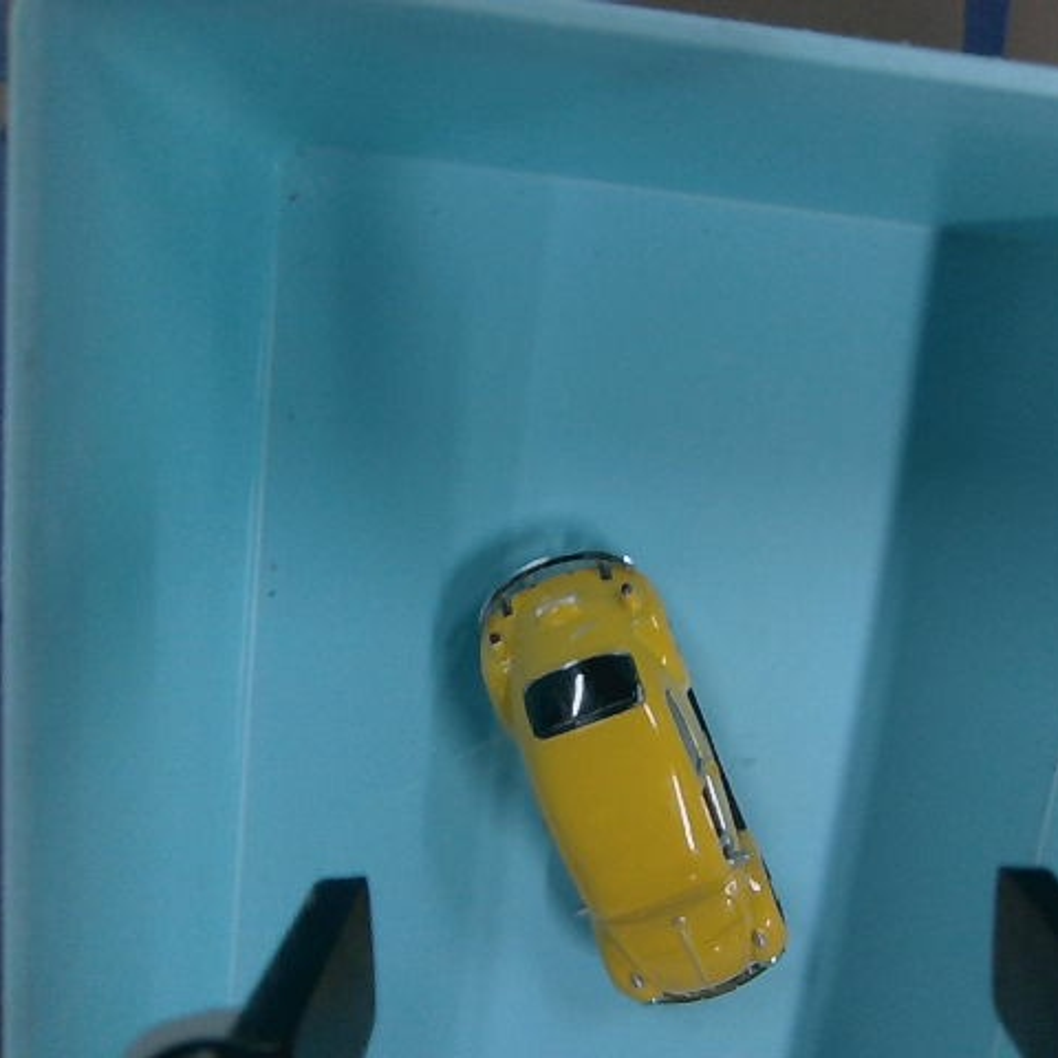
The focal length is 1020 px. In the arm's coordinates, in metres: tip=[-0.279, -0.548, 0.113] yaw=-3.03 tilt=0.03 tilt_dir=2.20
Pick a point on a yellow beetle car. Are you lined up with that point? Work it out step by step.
Yellow beetle car: at (583, 666)
Spot straight below the gripper: (648, 745)
Offset right in the picture ≈ -0.015 m
Offset up in the picture ≈ 0.017 m
Picture right, in the arm's axes = (cos(yaw), sin(yaw)) = (cos(-3.03), sin(-3.03)) = (-0.994, -0.111)
Picture up, in the arm's axes = (-sin(yaw), cos(yaw)) = (0.111, -0.994)
Move = offset right * picture right + offset up * picture up = -0.015 * (-0.994, -0.111) + 0.017 * (0.111, -0.994) = (0.017, -0.015) m
New position = tip + move = (-0.279, -0.548) + (0.017, -0.015) = (-0.262, -0.563) m
Length of the move = sqrt(0.017^2 + (-0.015)^2) = 0.023 m
Lined up (within 0.02 m)? 0.023 >= 0.02, so no
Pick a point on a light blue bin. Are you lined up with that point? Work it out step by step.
Light blue bin: at (907, 347)
Spot straight below the gripper: (648, 745)
Offset right in the picture ≈ 0.069 m
Offset up in the picture ≈ 0.091 m
Picture right, in the arm's axes = (cos(yaw), sin(yaw)) = (cos(-3.03), sin(-3.03)) = (-0.994, -0.111)
Picture up, in the arm's axes = (-sin(yaw), cos(yaw)) = (0.111, -0.994)
Move = offset right * picture right + offset up * picture up = 0.069 * (-0.994, -0.111) + 0.091 * (0.111, -0.994) = (-0.058, -0.098) m
New position = tip + move = (-0.279, -0.548) + (-0.058, -0.098) = (-0.337, -0.646) m
Length of the move = sqrt((-0.058)^2 + (-0.098)^2) = 0.114 m
Lined up (within 0.02 m)? 0.114 >= 0.02, so no
